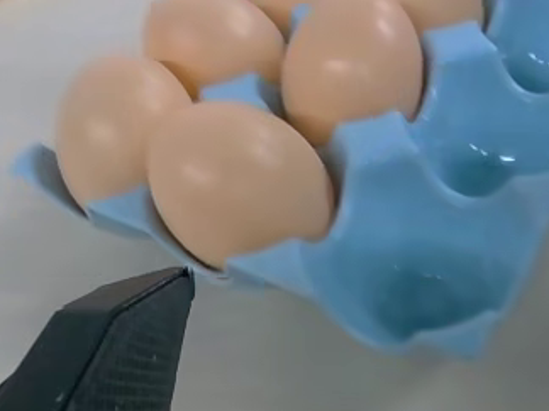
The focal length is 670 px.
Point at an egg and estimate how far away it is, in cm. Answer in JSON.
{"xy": [351, 65], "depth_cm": 17.6}
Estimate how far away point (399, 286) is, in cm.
15.8
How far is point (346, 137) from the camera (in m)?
0.16
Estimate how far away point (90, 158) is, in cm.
17.0
